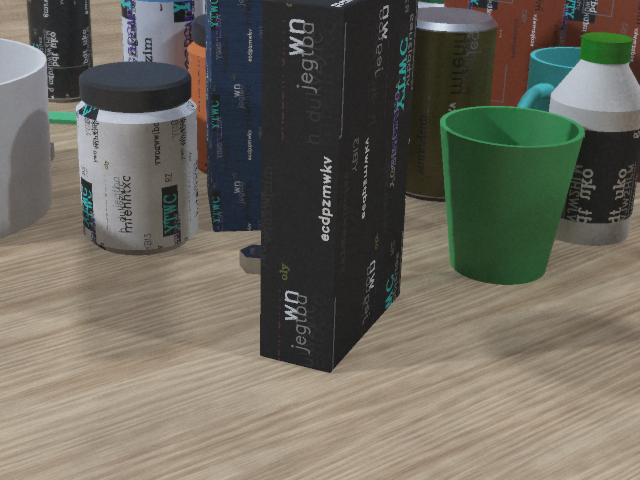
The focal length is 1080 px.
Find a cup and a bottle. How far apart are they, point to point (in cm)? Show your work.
Cup: at (505, 189), depth ≈ 58.6 cm
Bottle: at (605, 142), depth ≈ 64.7 cm
Difference in the image plane ≈ 7.7 cm
Depth difference = 64.7 - 58.6 = 6.1 cm
Total distance = sqrt(difference in the image plane^2 + depth difference^2) = sqrt(7.7^2 + 6.1^2) = 9.8 cm
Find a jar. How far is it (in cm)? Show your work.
Pixel: (137, 157)
Opposite edges: (135, 61), (138, 254)
Apparent span = sqrt((138 - 135)^2 + (254 - 61)^2) = 193 px
Actual span ≈ 11.6 cm
Depth = focal length * actual span / apparent span = 1080 * 11.6 / 193 = 64.9 cm
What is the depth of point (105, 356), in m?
0.527
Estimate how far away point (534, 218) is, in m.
0.596
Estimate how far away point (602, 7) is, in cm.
76.1
